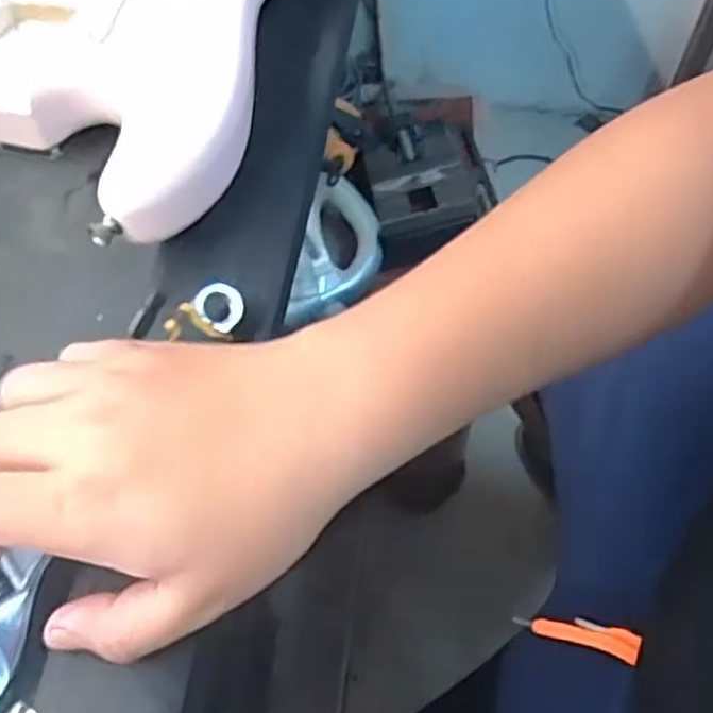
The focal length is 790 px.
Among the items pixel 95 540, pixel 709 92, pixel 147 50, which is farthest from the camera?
pixel 147 50

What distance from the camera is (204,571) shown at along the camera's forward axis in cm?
29.5

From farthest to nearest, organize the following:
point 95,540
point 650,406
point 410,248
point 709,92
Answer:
point 410,248, point 650,406, point 709,92, point 95,540

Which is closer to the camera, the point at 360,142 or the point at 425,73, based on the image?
the point at 360,142

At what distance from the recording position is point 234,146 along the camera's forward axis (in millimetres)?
438

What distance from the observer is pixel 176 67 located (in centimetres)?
44.3

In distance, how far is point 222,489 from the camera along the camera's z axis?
29.4 cm

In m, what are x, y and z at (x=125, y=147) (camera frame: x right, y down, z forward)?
(-0.122, -0.114, 0.418)

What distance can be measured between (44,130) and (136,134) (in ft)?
0.173

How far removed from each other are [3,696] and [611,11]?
54.19 inches

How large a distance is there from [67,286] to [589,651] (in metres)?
0.355

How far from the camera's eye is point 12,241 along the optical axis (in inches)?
16.98

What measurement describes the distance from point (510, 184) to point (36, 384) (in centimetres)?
123.1

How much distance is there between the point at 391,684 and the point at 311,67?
2.439 feet

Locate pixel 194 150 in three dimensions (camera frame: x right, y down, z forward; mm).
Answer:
(-87, -115, 428)

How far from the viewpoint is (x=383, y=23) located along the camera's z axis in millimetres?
1368

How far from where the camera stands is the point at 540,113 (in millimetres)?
1468

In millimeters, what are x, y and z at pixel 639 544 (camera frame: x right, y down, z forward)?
(183, 118, 509)

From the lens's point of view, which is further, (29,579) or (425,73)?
(425,73)

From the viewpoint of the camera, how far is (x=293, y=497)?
30.4 cm

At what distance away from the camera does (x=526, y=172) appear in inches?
56.96

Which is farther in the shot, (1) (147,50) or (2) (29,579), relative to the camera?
(1) (147,50)
